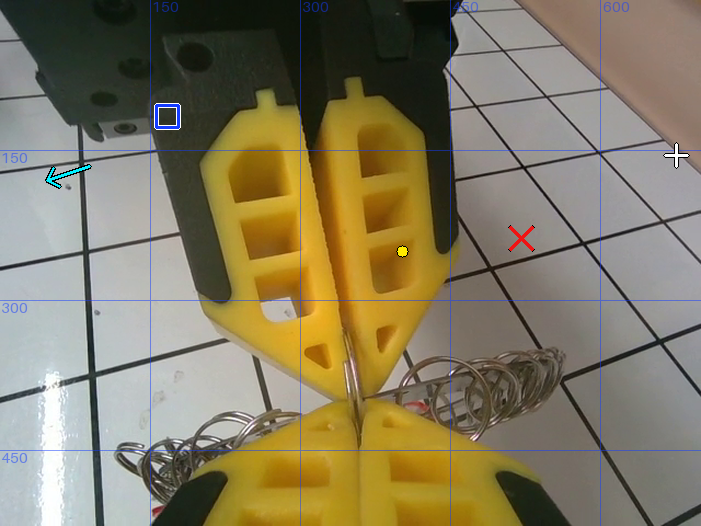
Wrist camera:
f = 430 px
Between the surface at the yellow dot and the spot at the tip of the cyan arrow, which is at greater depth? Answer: The spot at the tip of the cyan arrow
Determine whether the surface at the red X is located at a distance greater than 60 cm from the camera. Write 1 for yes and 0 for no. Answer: 0
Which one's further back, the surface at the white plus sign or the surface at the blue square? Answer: The surface at the white plus sign
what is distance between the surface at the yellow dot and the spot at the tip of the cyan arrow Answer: 37.3 cm
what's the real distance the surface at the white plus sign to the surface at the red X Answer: 25.4 cm
